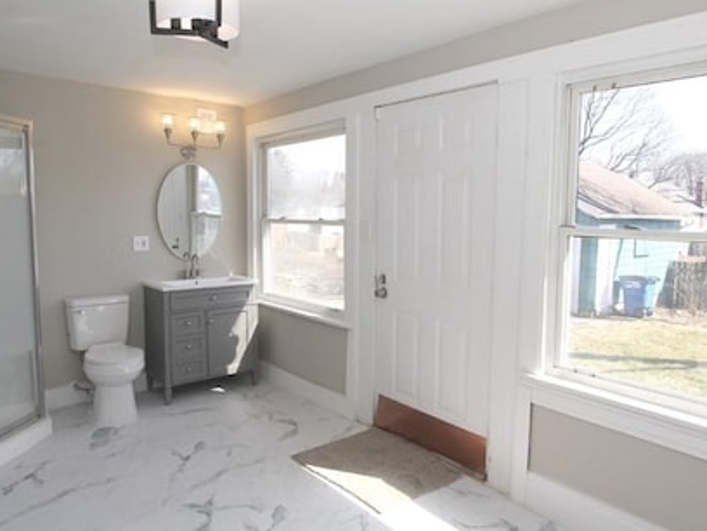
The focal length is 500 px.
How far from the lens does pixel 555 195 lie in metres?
2.23

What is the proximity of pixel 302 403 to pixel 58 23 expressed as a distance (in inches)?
107

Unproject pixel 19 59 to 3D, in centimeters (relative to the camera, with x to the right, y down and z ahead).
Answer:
(-199, -123, 304)

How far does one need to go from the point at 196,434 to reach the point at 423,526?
1.57m

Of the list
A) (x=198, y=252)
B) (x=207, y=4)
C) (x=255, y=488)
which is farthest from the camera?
(x=198, y=252)

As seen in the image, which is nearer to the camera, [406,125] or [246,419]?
[406,125]

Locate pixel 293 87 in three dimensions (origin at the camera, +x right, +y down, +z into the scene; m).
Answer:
(-0.43, -1.28, 3.59)

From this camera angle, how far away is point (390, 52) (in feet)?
9.18

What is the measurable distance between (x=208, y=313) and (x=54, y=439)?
3.90 ft

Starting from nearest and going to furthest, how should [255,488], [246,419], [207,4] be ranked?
[207,4], [255,488], [246,419]

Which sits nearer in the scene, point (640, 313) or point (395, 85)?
point (640, 313)

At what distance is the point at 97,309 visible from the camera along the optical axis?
3591mm

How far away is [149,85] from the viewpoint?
141 inches

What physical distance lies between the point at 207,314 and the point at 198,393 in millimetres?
618

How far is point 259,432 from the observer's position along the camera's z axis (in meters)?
3.21

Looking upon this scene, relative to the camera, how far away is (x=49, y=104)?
3414 mm

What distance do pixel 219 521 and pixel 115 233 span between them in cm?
229

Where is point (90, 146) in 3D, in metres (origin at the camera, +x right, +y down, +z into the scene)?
(-1.85, -0.84, 3.59)

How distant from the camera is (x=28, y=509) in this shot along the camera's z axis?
243 cm

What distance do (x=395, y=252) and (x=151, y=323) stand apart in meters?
1.97

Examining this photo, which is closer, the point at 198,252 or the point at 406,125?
the point at 406,125

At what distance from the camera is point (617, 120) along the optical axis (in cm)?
209

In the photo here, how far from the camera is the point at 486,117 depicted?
2453mm
